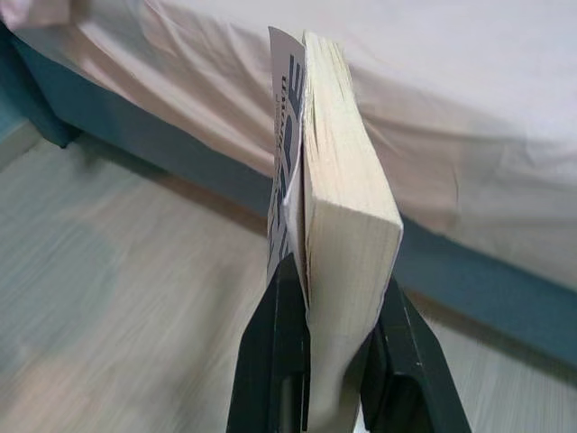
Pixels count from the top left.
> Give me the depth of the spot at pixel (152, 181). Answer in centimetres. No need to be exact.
approx. 88 centimetres
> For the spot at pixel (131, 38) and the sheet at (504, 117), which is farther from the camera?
the spot at pixel (131, 38)
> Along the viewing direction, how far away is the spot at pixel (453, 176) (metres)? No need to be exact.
approx. 0.40 metres
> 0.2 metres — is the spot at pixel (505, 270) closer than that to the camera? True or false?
false
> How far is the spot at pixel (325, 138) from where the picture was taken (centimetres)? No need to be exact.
approx. 9 centimetres
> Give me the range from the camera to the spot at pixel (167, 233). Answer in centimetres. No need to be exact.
approx. 81 centimetres
